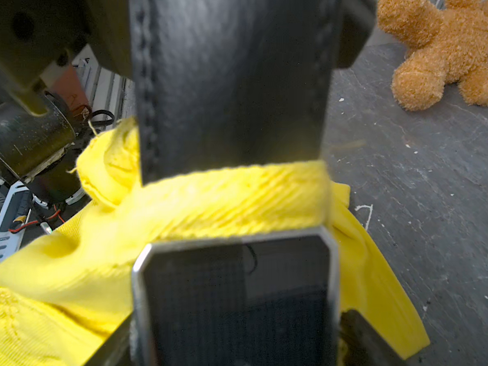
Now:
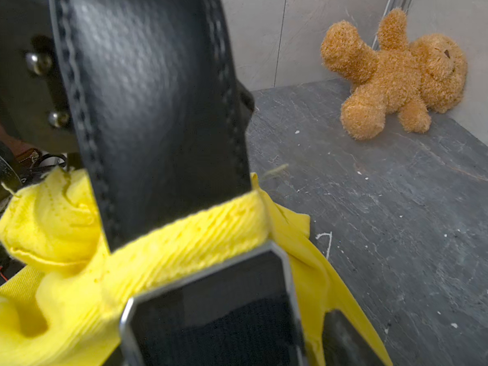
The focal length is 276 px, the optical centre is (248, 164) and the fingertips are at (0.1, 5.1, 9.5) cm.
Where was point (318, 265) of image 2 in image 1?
[357, 235]
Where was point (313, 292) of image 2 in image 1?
[350, 261]
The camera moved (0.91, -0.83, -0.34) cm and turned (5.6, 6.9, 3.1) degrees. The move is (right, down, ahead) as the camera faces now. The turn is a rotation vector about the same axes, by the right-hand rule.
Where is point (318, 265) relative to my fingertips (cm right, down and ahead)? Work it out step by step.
In image 1: (357, 235)
Lens distortion: small
Corrected for the turn = (357, 235) rotated by (-5.6, -6.9, -3.1) degrees = (327, 256)
Shift in x = 327 − 318 = 9 px, too small to triangulate
Estimated depth ≈ 29.3 cm
Right of the camera ≈ 7.5 cm
Down from the camera ≈ 10.1 cm
Offset = (right, down, depth) − fingertips = (7.5, 10.1, 29.3) − (0.1, 5.1, 9.5) = (7.4, 5.0, 19.8) cm
Is that point where the fingertips would close? no
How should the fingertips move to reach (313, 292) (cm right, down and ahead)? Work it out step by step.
In image 1: (350, 261)
Lens distortion: small
Corrected for the turn = (350, 261) rotated by (-5.6, -6.9, -3.1) degrees = (323, 283)
Shift in x = 323 − 313 = 10 px
Pixels from centre = 323 − 248 = 75 px
Depth = (focal length × move right − pixels from centre × move ahead) / shift = (276 × 0.91 − 75 × (-0.34)) / 10 = (251.16 − (-25.5)) / 10 = 276.66 / 10 = 27.7 cm
Right of the camera ≈ 6.5 cm
Down from the camera ≈ 12.0 cm
Offset = (right, down, depth) − fingertips = (6.5, 12.0, 27.7) − (0.1, 5.1, 9.5) = (6.4, 6.9, 18.2) cm
Is that point where the fingertips would close? no
